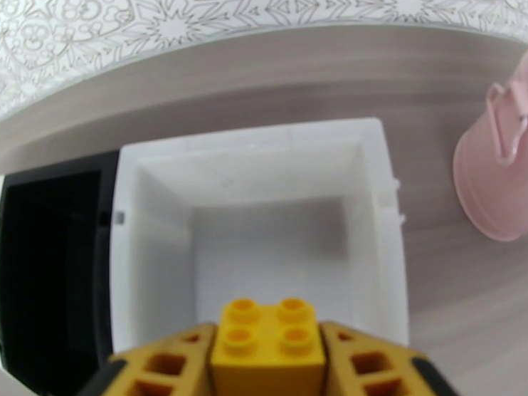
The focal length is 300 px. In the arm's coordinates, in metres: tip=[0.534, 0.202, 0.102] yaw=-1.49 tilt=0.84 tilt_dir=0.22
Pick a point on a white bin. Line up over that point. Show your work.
White bin: pixel (267, 215)
Going straight down, the gripper lands at: (278, 336)
Gap right in the image ≈ -0.017 m
Gap up in the image ≈ 0.064 m
Image right, in the arm's axes = (cos(yaw), sin(yaw)) = (cos(-1.49), sin(-1.49)) = (0.081, -0.997)
Image up, in the arm's axes = (-sin(yaw), cos(yaw)) = (0.997, 0.081)
Move = gap right * image right + gap up * image up = -0.017 * (0.081, -0.997) + 0.064 * (0.997, 0.081) = (0.062, 0.022) m
New position = tip + move = (0.534, 0.202) + (0.062, 0.022) = (0.596, 0.224) m
Distance to move = sqrt(0.062^2 + 0.022^2) = 0.066 m
Lined up to begin with (within 0.02 m)? 0.066 >= 0.02, so no
